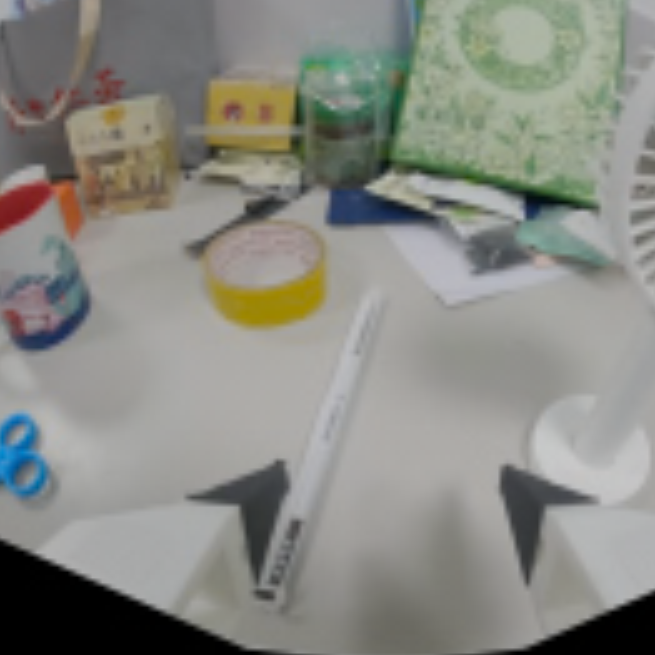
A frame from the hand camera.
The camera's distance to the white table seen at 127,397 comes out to 24 centimeters.
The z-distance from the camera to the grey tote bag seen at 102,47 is 32 centimeters.
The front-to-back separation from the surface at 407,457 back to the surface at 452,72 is 14 centimeters.
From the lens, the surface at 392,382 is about 24 centimeters away.
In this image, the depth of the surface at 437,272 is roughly 31 centimeters.
